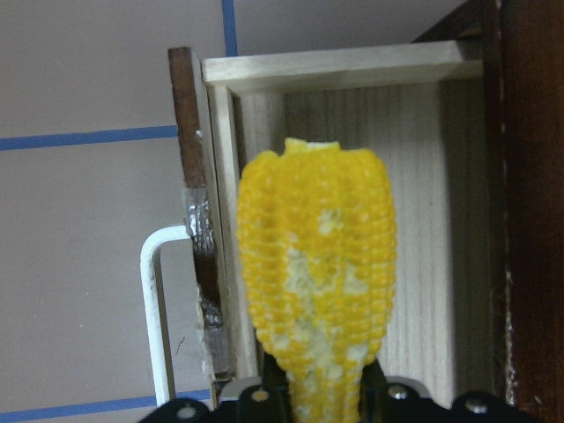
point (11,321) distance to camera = 35.5cm
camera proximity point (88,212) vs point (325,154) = point (325,154)
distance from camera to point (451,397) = 24.7cm
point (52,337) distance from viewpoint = 36.0cm
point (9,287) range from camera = 35.2cm
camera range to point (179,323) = 36.9cm
